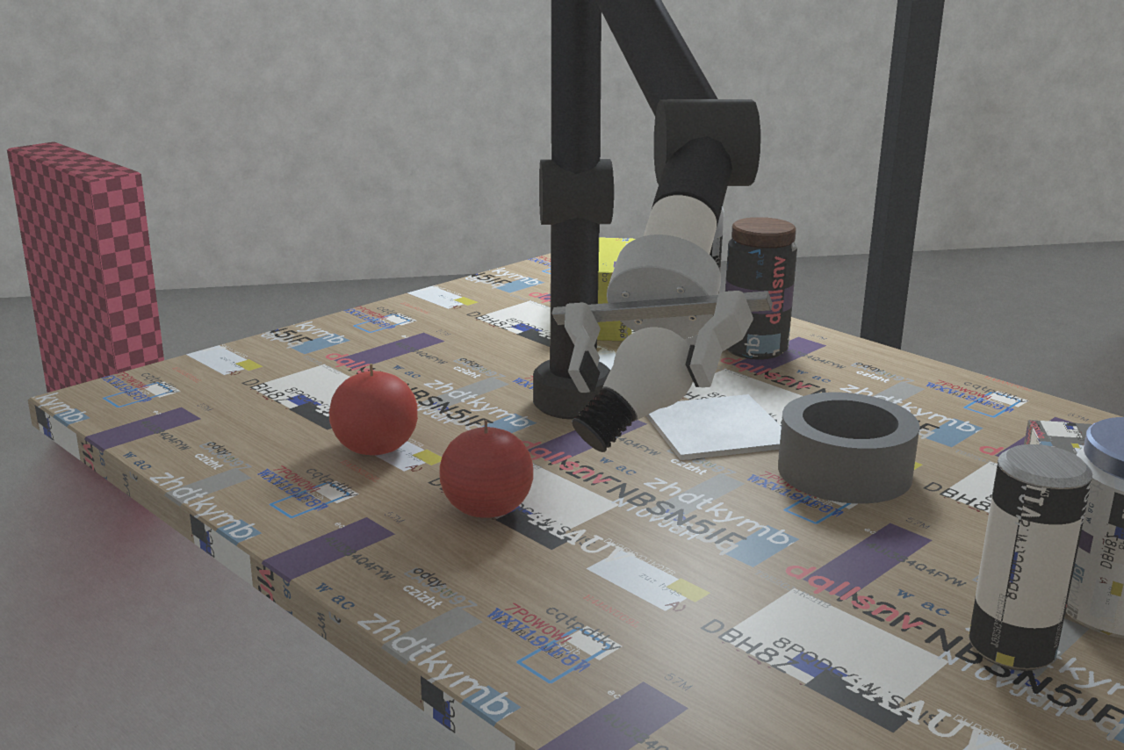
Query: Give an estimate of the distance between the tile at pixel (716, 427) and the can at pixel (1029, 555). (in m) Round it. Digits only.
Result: 0.38
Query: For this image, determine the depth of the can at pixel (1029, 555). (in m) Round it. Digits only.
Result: 0.72
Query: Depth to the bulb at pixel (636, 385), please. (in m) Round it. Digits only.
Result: 0.65
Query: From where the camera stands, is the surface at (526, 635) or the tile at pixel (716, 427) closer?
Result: surface at (526, 635)
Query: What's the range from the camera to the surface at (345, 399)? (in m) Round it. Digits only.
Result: 0.99
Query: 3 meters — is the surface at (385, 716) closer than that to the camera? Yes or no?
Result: yes
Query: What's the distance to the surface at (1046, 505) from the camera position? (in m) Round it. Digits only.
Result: 0.71
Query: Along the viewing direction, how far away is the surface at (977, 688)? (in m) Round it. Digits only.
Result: 0.74
